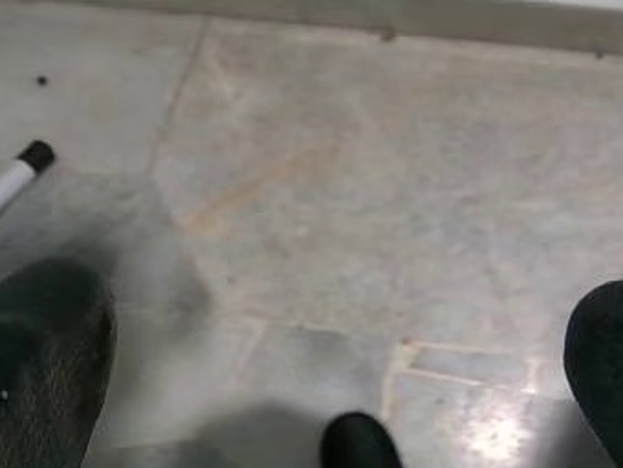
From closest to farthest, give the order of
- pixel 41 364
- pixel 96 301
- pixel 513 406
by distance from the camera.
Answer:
1. pixel 41 364
2. pixel 96 301
3. pixel 513 406

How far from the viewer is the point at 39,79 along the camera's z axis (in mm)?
744

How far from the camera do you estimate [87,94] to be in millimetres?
733

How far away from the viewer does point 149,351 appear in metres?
0.68

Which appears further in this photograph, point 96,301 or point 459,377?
point 459,377

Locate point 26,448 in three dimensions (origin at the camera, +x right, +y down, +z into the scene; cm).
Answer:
(-2.7, 2.1, 7.1)

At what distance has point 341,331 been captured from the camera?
2.205 ft

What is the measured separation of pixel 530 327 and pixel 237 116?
33.3cm

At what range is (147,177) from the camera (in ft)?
2.33

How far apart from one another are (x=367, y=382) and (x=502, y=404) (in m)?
0.12

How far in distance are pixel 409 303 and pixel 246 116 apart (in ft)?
0.77

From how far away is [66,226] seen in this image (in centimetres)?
70.8

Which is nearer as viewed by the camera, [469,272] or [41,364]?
[41,364]

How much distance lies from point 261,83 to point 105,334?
0.64 m

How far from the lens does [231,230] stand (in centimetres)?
69.6

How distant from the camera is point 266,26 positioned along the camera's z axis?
0.73m

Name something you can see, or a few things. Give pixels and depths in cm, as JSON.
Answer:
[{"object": "floor", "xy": [433, 188], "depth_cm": 69.3}]

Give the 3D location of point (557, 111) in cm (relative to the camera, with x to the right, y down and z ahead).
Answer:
(22.9, -11.4, 70.1)
